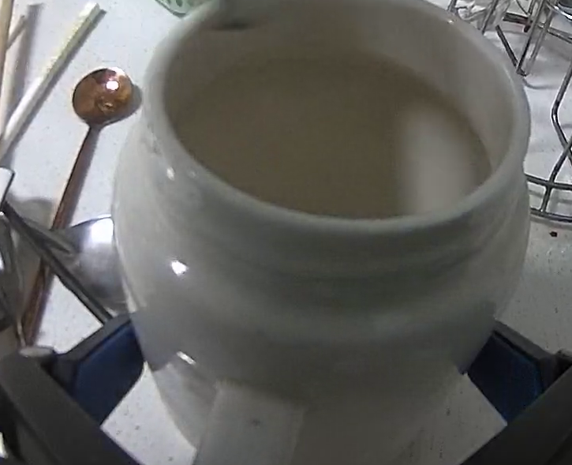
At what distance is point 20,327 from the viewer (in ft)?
0.62

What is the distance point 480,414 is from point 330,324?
0.13 metres

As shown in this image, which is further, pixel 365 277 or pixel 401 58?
pixel 401 58

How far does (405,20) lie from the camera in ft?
0.33

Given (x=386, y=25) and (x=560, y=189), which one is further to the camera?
(x=560, y=189)

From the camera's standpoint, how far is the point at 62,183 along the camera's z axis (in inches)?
9.26

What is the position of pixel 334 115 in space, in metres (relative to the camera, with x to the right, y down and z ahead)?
(0.009, -0.022, 0.109)

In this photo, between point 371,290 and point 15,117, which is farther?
point 15,117

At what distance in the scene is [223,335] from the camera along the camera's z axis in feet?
0.28

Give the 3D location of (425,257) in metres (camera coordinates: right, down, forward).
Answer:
(0.020, 0.004, 0.081)

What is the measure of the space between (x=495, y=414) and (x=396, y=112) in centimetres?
12.6

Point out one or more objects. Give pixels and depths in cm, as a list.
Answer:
- white ceramic jar [333, 245]: 7.6 cm
- copper spoon [104, 91]: 26.0 cm

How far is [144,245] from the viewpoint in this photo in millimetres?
88

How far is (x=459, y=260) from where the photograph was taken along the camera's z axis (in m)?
0.08

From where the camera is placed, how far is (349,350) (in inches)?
3.15

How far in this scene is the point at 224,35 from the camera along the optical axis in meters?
0.10

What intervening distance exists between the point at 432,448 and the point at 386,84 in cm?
12.5
